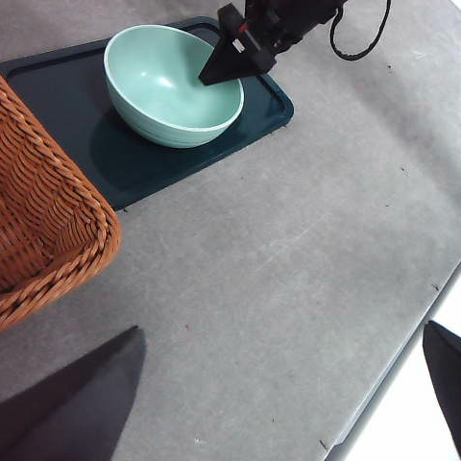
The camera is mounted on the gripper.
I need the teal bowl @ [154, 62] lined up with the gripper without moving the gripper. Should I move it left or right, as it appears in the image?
Right
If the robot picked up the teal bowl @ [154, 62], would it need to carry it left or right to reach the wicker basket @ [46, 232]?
Left
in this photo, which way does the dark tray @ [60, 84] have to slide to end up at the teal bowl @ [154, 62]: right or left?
Right
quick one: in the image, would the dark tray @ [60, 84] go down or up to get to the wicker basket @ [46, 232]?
Down
